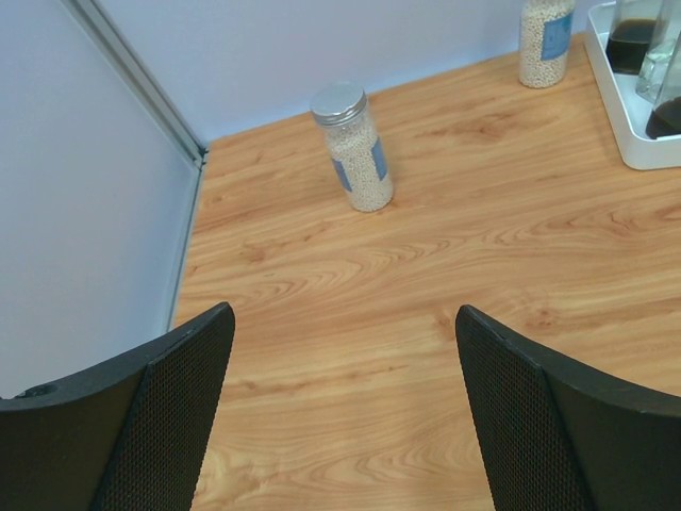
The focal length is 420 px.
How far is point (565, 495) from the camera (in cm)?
7.7
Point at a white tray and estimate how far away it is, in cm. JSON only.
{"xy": [623, 111], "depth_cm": 44.4}
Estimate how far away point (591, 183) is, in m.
0.451
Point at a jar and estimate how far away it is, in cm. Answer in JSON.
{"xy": [338, 106], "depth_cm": 41.2}
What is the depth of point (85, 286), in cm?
46.6
